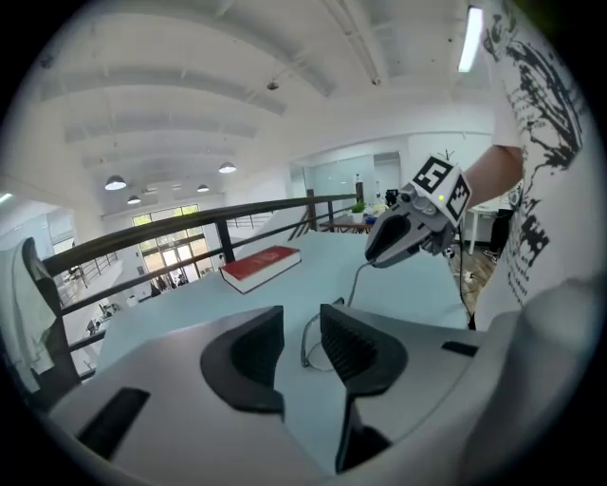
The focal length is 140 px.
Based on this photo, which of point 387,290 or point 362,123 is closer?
point 387,290

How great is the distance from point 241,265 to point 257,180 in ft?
18.541

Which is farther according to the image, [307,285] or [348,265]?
[348,265]

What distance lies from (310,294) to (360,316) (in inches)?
12.59

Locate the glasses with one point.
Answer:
(310, 350)

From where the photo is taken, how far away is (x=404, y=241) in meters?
0.189

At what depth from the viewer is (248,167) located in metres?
5.271

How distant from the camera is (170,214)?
4.296m

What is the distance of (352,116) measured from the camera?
9.917 ft

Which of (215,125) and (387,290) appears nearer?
(387,290)

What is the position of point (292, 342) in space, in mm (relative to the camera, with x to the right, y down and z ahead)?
(-19, 191, 231)

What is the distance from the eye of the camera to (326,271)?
1.585 feet

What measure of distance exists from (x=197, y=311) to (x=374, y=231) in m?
0.479

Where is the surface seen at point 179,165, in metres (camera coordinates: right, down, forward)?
(-4.451, -2.669, 3.874)

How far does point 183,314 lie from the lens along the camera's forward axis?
0.986 ft

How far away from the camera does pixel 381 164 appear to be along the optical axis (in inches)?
165.44

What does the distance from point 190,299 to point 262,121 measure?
17.617 feet

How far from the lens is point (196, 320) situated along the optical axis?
28.5 centimetres
